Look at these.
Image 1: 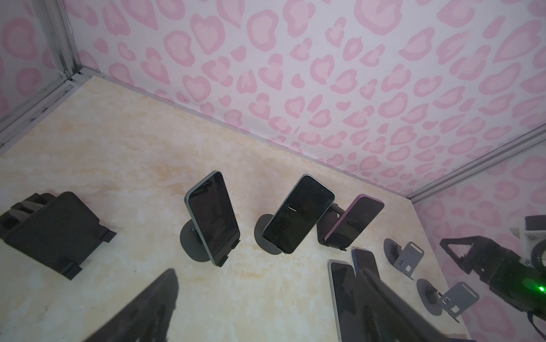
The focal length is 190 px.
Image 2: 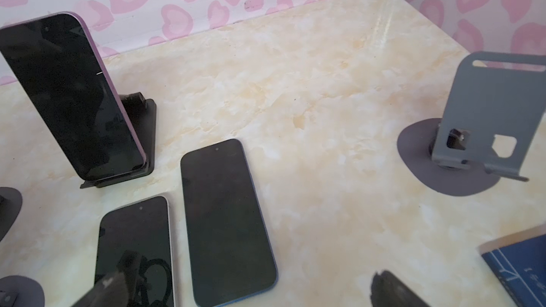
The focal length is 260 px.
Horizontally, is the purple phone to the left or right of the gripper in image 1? right
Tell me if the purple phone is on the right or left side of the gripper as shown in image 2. left
